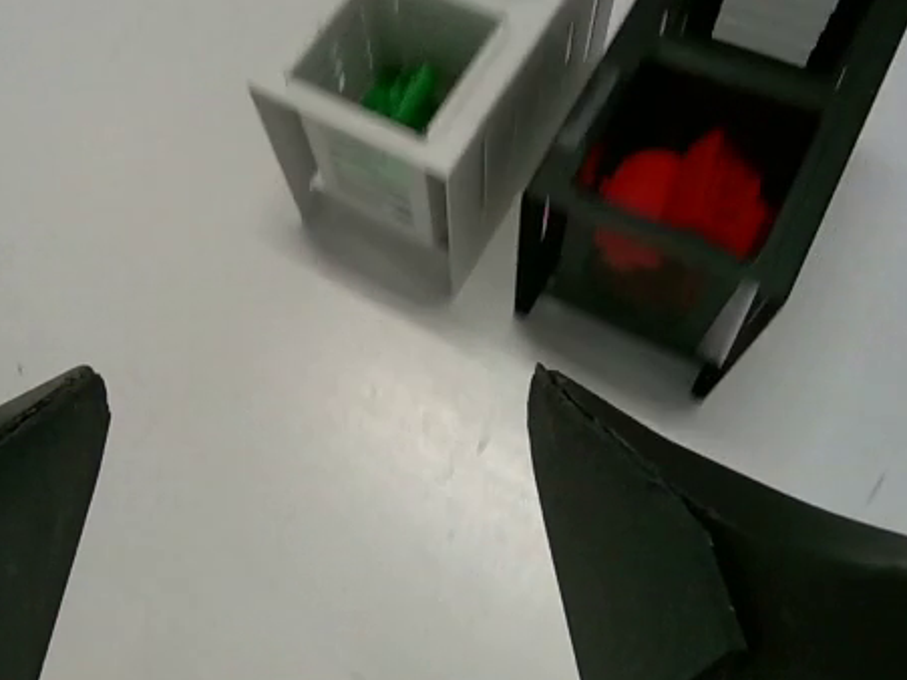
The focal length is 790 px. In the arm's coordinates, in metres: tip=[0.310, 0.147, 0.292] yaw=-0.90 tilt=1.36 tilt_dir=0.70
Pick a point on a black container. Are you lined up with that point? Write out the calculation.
Black container: at (767, 21)
Spot straight below the gripper: (419, 582)
Offset right in the picture ≈ 0.189 m
Offset up in the picture ≈ 0.248 m
Picture right, in the arm's axes = (cos(yaw), sin(yaw)) = (cos(-0.90), sin(-0.90)) = (0.622, -0.783)
Picture up, in the arm's axes = (-sin(yaw), cos(yaw)) = (0.783, 0.622)
Move = offset right × picture right + offset up × picture up = 0.189 × (0.622, -0.783) + 0.248 × (0.783, 0.622) = (0.312, 0.006) m
Goal = tip + move = (0.310, 0.147) + (0.312, 0.006) = (0.622, 0.153) m
Length of the move = √(0.312² + 0.006²) = 0.312 m
Lined up (within 0.02 m)? 0.312 ≥ 0.02, so no
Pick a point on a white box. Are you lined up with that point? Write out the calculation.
White box: at (513, 45)
Spot straight below the gripper: (419, 582)
Offset right in the picture ≈ 0.060 m
Offset up in the picture ≈ 0.211 m
Picture right, in the arm's axes = (cos(yaw), sin(yaw)) = (cos(-0.90), sin(-0.90)) = (0.622, -0.783)
Picture up, in the arm's axes = (-sin(yaw), cos(yaw)) = (0.783, 0.622)
Move = offset right × picture right + offset up × picture up = 0.060 × (0.622, -0.783) + 0.211 × (0.783, 0.622) = (0.203, 0.084) m
Goal = tip + move = (0.310, 0.147) + (0.203, 0.084) = (0.513, 0.231) m
Length of the move = √(0.203² + 0.084²) = 0.220 m
Lined up (within 0.02 m)? 0.220 ≥ 0.02, so no
